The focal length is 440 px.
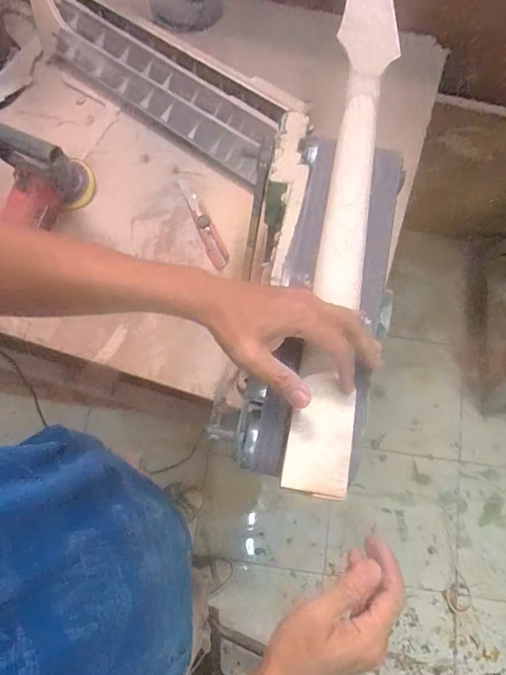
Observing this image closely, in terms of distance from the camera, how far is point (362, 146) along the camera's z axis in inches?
20.55

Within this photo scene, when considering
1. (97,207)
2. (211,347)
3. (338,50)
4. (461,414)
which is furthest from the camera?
(461,414)

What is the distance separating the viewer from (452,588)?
3.956 ft

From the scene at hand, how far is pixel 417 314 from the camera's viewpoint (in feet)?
5.054

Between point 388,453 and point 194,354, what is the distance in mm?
902

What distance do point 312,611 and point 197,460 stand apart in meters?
1.025

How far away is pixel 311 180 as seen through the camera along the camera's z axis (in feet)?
1.786

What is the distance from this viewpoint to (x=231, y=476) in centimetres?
130.2

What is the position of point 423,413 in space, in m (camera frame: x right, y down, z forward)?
(0.557, 0.259, 1.428)

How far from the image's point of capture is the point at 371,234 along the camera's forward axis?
513mm

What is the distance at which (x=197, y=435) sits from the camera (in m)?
1.315

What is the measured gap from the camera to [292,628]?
32.1cm

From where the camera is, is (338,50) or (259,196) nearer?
(259,196)

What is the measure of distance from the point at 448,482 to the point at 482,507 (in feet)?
0.401

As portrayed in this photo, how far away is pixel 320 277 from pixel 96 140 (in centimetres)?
62.4

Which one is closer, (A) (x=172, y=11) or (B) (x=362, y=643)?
(B) (x=362, y=643)

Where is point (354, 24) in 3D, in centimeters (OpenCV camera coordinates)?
(12.0, -36.6, 58.5)

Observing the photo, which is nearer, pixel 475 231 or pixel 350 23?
pixel 350 23

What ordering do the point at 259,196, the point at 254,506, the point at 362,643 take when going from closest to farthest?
the point at 362,643, the point at 259,196, the point at 254,506

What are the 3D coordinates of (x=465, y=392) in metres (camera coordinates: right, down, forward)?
(0.706, 0.194, 1.456)

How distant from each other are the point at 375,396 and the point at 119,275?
1198mm

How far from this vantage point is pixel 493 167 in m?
1.205

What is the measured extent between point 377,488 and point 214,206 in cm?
97.8
